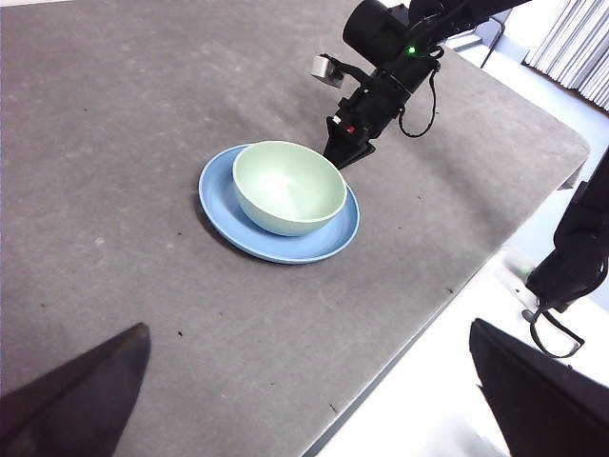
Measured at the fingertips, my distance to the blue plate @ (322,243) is 396 millimetres.
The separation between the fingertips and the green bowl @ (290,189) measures 442 millimetres.
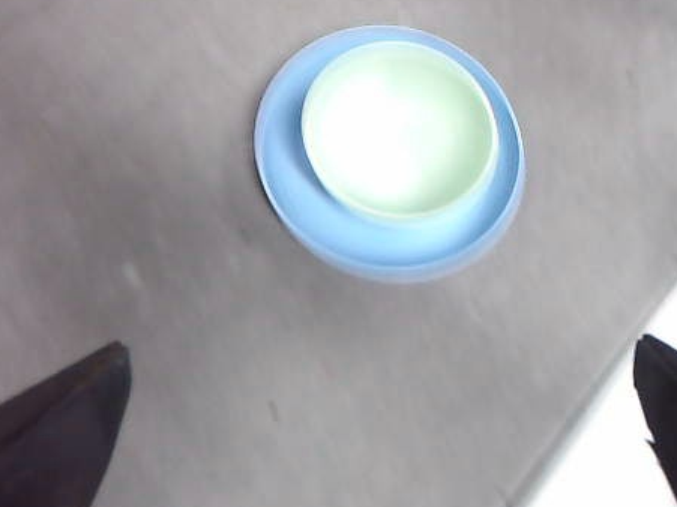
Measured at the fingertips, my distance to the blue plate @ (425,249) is 377 millimetres.
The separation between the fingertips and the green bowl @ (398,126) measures 421 millimetres.
